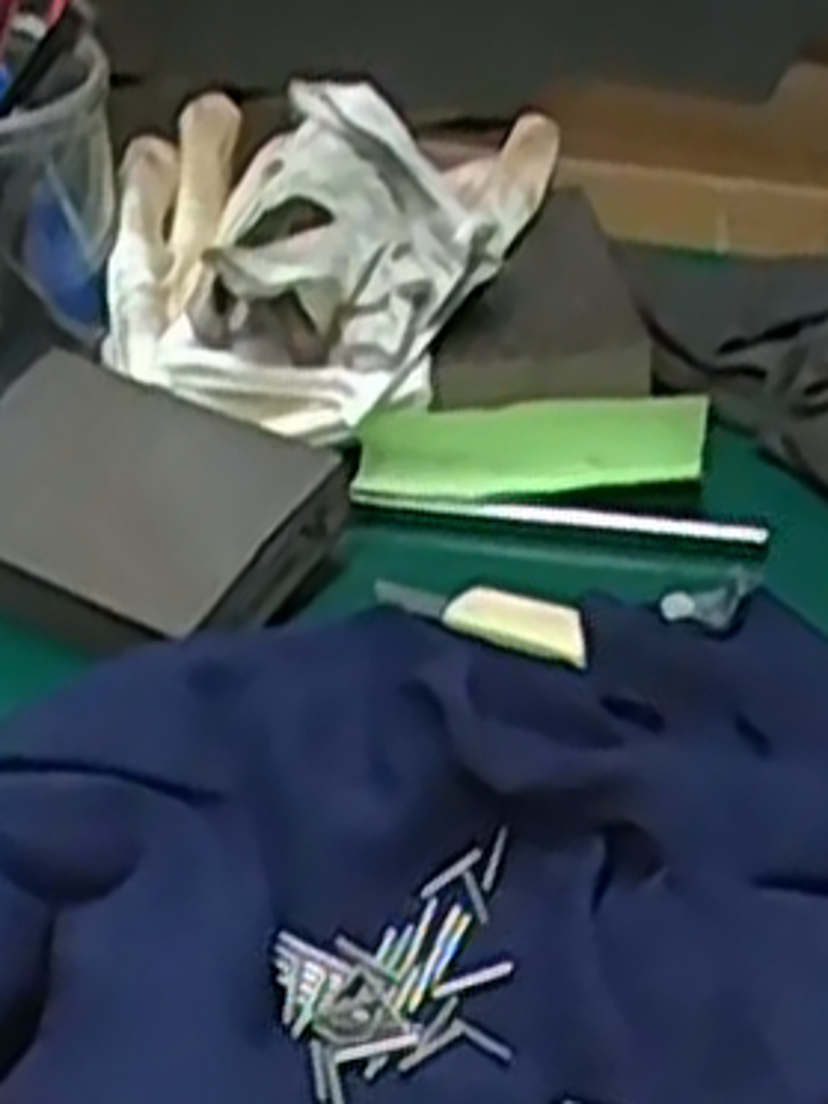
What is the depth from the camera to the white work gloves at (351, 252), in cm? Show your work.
Edges: (120, 185), (551, 185)
Actual size across the view ≈ 13.0 cm
Size in the image = 551 - 120 = 431 px
Focal length ≈ 2070 px
Distance = focal length × actual size / size in the image = 2070 × 13.0 / 431 = 62.4 cm
